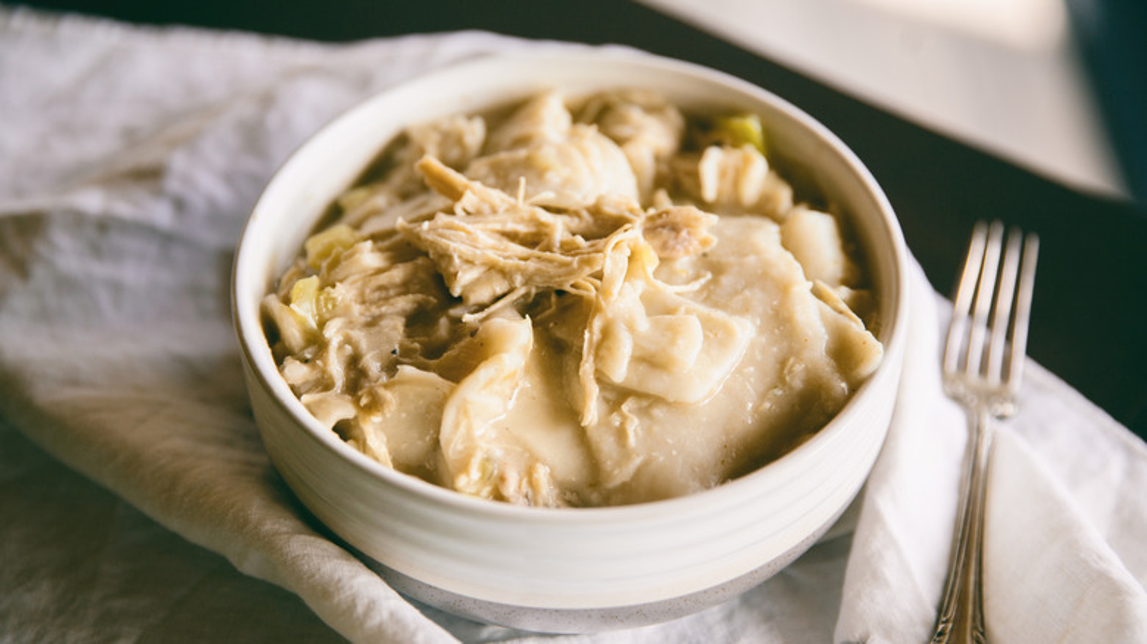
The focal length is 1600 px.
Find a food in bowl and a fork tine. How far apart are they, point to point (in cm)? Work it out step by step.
Food in bowl: pixel (575, 306), depth ≈ 39.7 cm
Fork tine: pixel (1022, 312), depth ≈ 48.2 cm
Difference in the image plane ≈ 13.5 cm
Depth difference = 48.2 − 39.7 = 8.5 cm
Total distance = √(difference in the image plane² + depth difference²) = √(13.5² + 8.5²) = 16.0 cm
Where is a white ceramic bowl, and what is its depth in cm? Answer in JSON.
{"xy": [563, 540], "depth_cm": 35.4}
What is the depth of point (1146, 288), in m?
0.507
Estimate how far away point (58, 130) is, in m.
0.579
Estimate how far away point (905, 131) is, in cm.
56.9
